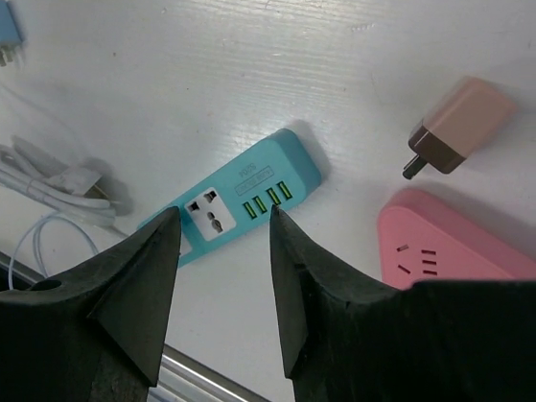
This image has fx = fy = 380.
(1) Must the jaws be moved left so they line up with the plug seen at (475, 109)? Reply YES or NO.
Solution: NO
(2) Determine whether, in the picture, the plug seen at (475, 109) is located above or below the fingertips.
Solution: Above
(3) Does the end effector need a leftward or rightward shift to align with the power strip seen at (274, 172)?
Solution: Right
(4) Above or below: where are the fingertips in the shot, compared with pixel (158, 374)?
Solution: Above
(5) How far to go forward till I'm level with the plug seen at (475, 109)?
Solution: 56 millimeters
